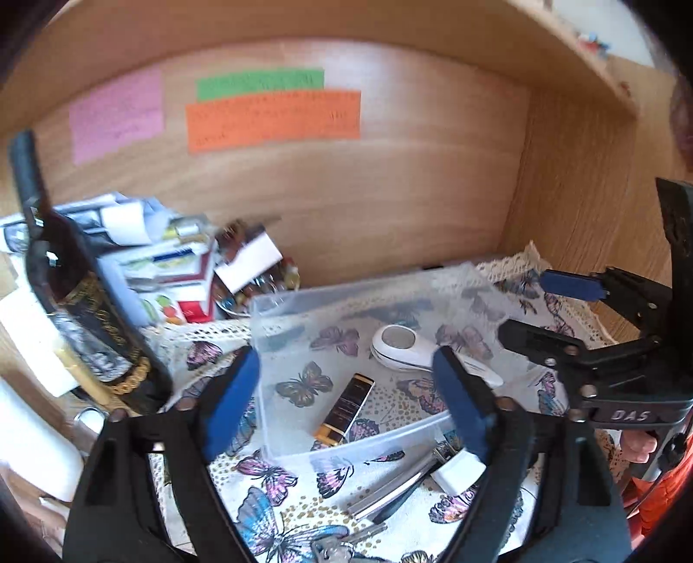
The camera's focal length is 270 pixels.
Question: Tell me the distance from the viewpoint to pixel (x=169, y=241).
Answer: approx. 22.1 cm

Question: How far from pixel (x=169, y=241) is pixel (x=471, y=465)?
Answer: approx. 33.5 cm

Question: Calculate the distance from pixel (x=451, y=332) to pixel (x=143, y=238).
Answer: approx. 35.1 cm

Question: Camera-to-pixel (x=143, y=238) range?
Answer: approx. 18.3 cm

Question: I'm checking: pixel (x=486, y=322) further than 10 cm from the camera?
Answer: yes

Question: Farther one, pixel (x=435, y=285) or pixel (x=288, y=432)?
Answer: pixel (x=435, y=285)

